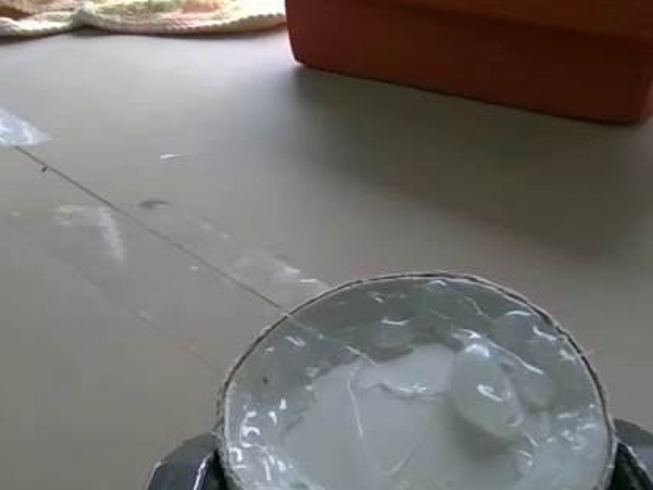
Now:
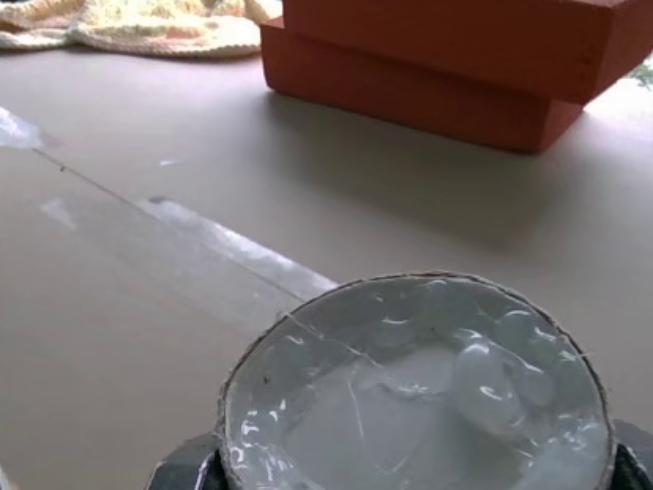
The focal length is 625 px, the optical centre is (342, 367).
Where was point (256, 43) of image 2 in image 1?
[282, 10]
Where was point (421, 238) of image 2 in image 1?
[492, 243]
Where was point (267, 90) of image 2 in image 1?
[295, 65]
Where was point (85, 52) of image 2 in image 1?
[93, 35]
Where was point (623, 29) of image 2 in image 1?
out of view
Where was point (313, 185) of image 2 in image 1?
[347, 176]
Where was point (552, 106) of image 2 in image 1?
out of view
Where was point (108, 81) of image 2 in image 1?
[113, 65]
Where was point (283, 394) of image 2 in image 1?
moved
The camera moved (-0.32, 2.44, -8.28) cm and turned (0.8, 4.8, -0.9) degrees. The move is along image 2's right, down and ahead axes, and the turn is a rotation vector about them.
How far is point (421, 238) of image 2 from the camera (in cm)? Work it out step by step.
In image 1: (492, 243)
Lens distortion: small
With the camera's turn undone = (492, 243) rotated by (-0.8, -4.8, 0.9) degrees = (439, 256)
Disparity in x = 439 − 421 = 18 px
Pixels from centre = 439 − 342 = 97 px
Depth = (focal length × move right − pixels from centre × move ahead) / disparity = (625 × (-0.32) − 97 × (-8.28)) / 18 = (-200 − (-803.16)) / 18 = 603.16 / 18 = 33.5 cm
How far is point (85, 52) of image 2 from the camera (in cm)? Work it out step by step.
In image 1: (93, 35)
Lens distortion: small
With the camera's turn undone = (93, 35) rotated by (-0.8, -4.8, 0.9) degrees = (38, 29)
Disparity in x = 38 − 85 = -47 px
Pixels from centre = 38 − 342 = -304 px
Depth = (focal length × move right − pixels from centre × move ahead) / disparity = (625 × (-0.32) − (-304) × (-8.28)) / (-47) = (-200 − 2517.12) / (-47) = -2717.12 / (-47) = 57.8 cm
